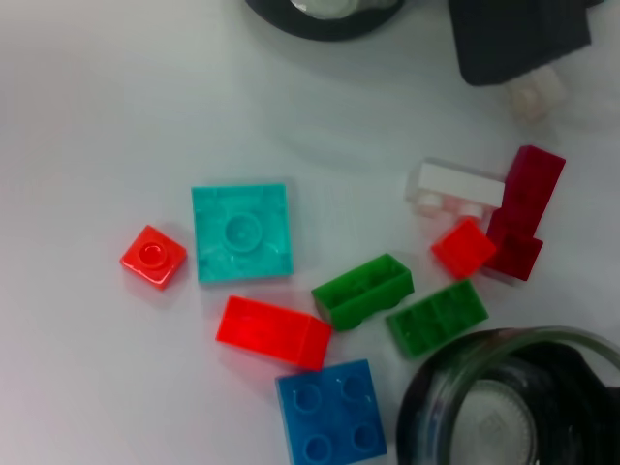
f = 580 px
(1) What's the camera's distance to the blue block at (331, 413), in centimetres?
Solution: Approximately 18.9cm.
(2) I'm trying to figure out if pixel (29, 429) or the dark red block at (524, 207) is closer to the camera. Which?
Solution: Pixel (29, 429) is nearer.
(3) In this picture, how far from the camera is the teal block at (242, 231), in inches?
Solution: Looks like 7.7in.
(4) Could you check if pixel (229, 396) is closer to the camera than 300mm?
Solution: yep
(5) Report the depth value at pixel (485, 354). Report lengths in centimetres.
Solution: Pixel (485, 354) sits about 16.3cm away.
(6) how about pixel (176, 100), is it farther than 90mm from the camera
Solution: yep
